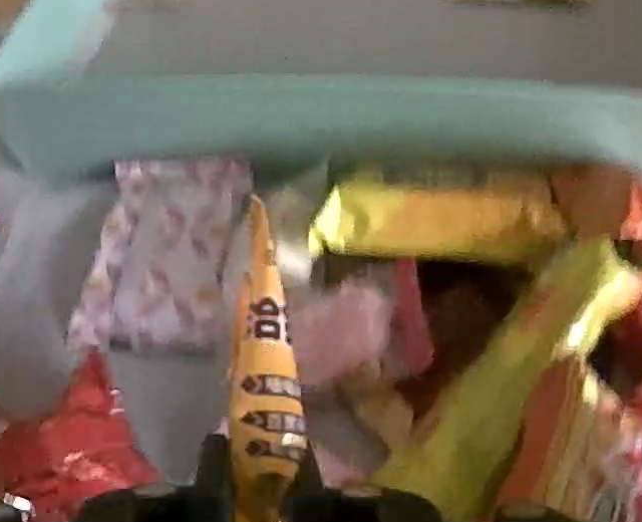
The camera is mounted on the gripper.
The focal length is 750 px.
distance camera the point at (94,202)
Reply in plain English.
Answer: The depth is 31.9 cm.
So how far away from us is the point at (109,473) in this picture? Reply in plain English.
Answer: It's roughly 23.3 cm from the lens.
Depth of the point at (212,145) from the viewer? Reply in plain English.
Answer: Depth: 29.3 cm.
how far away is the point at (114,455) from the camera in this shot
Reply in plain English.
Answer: About 23.6 cm from the camera.
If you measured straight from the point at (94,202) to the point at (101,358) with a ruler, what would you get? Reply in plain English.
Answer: 9.0 cm
